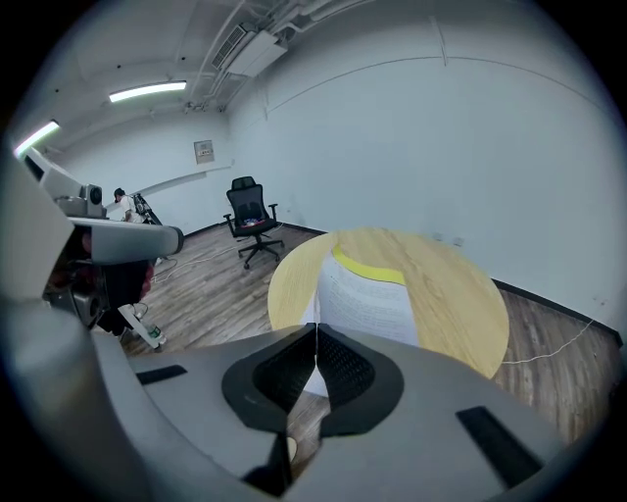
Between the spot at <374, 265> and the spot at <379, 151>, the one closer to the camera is the spot at <374, 265>.
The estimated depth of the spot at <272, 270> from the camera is 1.74 m.
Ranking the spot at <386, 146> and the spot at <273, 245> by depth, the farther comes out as the spot at <273, 245>.
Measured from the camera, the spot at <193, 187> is 2.87 m away.
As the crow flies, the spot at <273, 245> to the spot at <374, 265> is 2.07 m.
